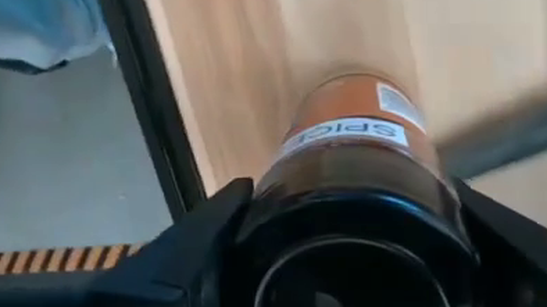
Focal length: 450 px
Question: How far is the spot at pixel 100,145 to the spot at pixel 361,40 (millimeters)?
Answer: 1096 millimeters.

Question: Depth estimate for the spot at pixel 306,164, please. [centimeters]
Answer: 8.3 centimeters.

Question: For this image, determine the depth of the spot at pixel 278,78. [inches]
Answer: 6.7 inches.

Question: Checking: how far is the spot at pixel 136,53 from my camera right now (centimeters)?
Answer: 18.4 centimeters.

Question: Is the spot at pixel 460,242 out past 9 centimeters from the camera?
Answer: Nope.

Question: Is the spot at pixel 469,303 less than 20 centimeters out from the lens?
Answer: Yep.

